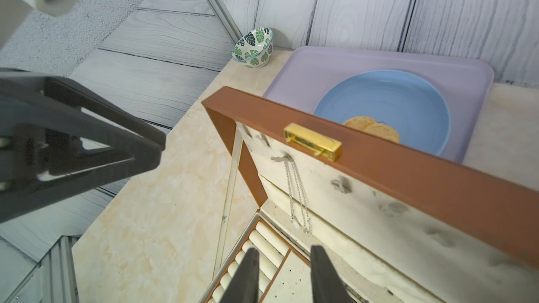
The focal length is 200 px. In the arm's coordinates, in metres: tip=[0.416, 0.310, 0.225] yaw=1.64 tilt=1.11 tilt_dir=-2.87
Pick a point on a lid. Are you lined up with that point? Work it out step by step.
Lid: pixel (474, 234)
Going straight down, the gripper lands at: (347, 273)
Offset right in the image ≈ 0.073 m
Offset up in the image ≈ 0.001 m
Image right, in the arm's axes = (cos(yaw), sin(yaw)) = (cos(1.64), sin(1.64)) = (-0.069, 0.998)
Image up, in the arm's axes = (-sin(yaw), cos(yaw)) = (-0.998, -0.069)
Move = offset right · image right + offset up · image up = 0.073 · (-0.069, 0.998) + 0.001 · (-0.998, -0.069) = (-0.006, 0.073) m
New position = tip + move = (0.416, 0.310) + (-0.006, 0.073) = (0.410, 0.383) m
Distance to move = √((-0.006)² + 0.073²) = 0.073 m
Lined up (within 0.02 m)? 0.073 ≥ 0.02, so no
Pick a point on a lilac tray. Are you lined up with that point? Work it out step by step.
Lilac tray: pixel (317, 68)
Going straight down, the gripper lands at: (347, 273)
Offset right in the image ≈ -0.002 m
Offset up in the image ≈ 0.363 m
Image right, in the arm's axes = (cos(yaw), sin(yaw)) = (cos(1.64), sin(1.64)) = (-0.069, 0.998)
Image up, in the arm's axes = (-sin(yaw), cos(yaw)) = (-0.998, -0.069)
Move = offset right · image right + offset up · image up = -0.002 · (-0.069, 0.998) + 0.363 · (-0.998, -0.069) = (-0.362, -0.027) m
New position = tip + move = (0.416, 0.310) + (-0.362, -0.027) = (0.054, 0.283) m
Distance to move = √((-0.362)² + (-0.027)²) = 0.363 m
Lined up (within 0.02 m)? 0.363 ≥ 0.02, so no
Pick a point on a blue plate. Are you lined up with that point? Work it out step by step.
Blue plate: pixel (392, 96)
Going straight down, the gripper lands at: (347, 273)
Offset right in the image ≈ 0.116 m
Offset up in the image ≈ 0.231 m
Image right, in the arm's axes = (cos(yaw), sin(yaw)) = (cos(1.64), sin(1.64)) = (-0.069, 0.998)
Image up, in the arm's axes = (-sin(yaw), cos(yaw)) = (-0.998, -0.069)
Move = offset right · image right + offset up · image up = 0.116 · (-0.069, 0.998) + 0.231 · (-0.998, -0.069) = (-0.239, 0.100) m
New position = tip + move = (0.416, 0.310) + (-0.239, 0.100) = (0.177, 0.410) m
Distance to move = √((-0.239)² + 0.100²) = 0.259 m
Lined up (within 0.02 m)? 0.259 ≥ 0.02, so no
